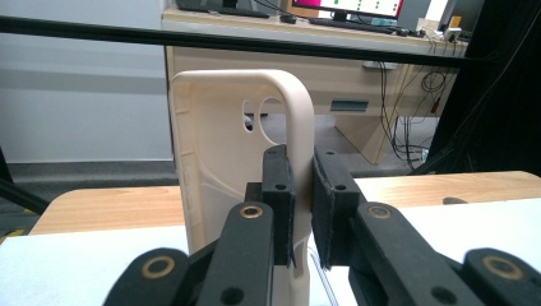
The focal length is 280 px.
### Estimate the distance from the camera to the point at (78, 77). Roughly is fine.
Depth: 1.12 meters.

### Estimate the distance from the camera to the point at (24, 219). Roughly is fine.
Depth: 1.10 meters.

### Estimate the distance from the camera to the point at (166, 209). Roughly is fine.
Depth: 0.33 meters.

